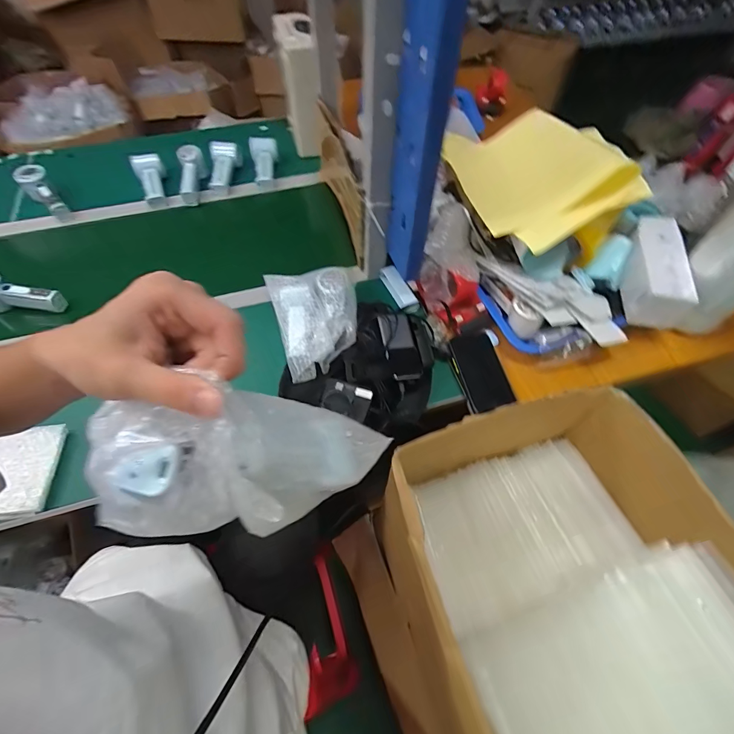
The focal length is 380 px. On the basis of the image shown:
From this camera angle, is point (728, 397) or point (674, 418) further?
point (674, 418)

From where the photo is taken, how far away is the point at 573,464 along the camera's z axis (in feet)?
2.001

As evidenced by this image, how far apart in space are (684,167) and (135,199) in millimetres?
1952

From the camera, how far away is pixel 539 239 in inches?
24.41

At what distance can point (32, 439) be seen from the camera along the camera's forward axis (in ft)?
1.856

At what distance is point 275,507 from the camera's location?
0.206m

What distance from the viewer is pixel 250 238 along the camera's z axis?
38.23 inches

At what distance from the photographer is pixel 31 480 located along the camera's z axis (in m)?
0.537

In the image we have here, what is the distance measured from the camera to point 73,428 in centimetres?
59.9

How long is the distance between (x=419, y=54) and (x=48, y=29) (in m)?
2.534

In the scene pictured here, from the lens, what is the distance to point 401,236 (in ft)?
2.140

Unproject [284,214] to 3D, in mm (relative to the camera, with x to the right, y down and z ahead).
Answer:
(-207, -382, 965)

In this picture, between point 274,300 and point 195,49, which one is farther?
point 195,49

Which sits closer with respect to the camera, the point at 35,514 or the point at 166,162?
the point at 35,514

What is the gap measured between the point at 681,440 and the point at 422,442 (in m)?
1.358

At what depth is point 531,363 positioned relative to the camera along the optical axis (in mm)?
646

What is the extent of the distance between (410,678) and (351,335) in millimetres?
697

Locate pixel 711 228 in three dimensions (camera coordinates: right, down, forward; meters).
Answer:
(0.550, -0.221, 0.612)

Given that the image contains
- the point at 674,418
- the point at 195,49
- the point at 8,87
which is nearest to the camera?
the point at 674,418

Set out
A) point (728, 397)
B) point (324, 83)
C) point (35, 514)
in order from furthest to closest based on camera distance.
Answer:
point (728, 397) → point (324, 83) → point (35, 514)

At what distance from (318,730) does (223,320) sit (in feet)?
3.865

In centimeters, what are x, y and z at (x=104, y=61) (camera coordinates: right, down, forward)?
(-119.9, -139.8, 175.6)

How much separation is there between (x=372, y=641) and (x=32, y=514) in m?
0.664
